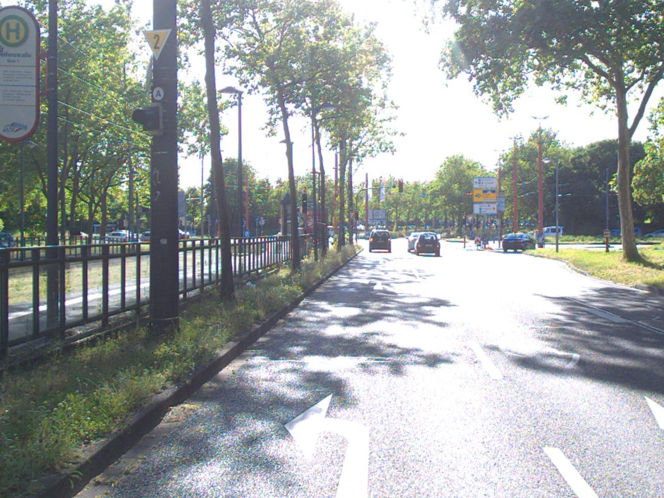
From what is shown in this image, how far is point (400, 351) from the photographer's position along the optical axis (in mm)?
11355

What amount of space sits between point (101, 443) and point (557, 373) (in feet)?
17.6

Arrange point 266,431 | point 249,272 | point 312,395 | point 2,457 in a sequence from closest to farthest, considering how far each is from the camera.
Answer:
point 2,457, point 266,431, point 312,395, point 249,272

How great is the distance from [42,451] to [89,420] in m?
0.89

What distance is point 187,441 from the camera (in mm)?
6594

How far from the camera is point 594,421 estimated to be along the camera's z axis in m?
7.21

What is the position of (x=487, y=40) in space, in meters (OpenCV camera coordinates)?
(5.23, -6.70, 28.90)

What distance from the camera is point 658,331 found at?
44.8 ft

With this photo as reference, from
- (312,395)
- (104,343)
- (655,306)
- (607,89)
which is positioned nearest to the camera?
(312,395)

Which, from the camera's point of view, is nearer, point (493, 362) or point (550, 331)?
point (493, 362)

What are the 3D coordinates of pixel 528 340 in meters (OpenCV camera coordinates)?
(2.86, 1.27, 12.46)

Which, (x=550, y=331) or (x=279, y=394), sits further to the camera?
(x=550, y=331)

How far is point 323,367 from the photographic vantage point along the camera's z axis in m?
10.0

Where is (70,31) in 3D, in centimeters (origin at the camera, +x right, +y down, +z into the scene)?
(-1164, -925, 3973)

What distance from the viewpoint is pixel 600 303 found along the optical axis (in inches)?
761

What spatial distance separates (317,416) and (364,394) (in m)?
1.06

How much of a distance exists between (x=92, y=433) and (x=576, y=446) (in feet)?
11.0

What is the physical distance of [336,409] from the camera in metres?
7.72

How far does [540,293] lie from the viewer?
22.3 m

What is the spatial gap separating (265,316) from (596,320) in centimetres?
601

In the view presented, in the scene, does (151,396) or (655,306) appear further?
(655,306)

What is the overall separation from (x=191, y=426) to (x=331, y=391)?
186 cm

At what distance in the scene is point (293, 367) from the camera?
32.6 feet
